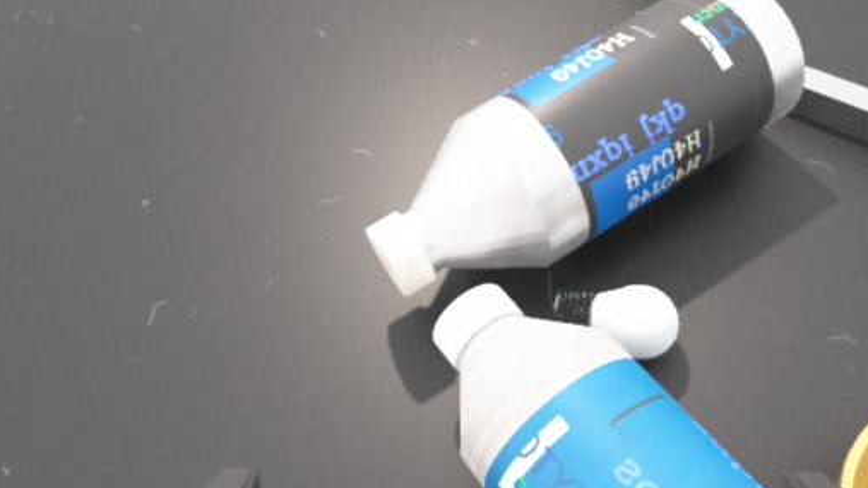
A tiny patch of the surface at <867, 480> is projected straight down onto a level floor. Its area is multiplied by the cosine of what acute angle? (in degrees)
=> 56°
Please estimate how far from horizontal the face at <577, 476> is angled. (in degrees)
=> 21°
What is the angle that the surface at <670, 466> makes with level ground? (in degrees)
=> 17°
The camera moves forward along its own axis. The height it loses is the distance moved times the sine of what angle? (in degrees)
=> 55°
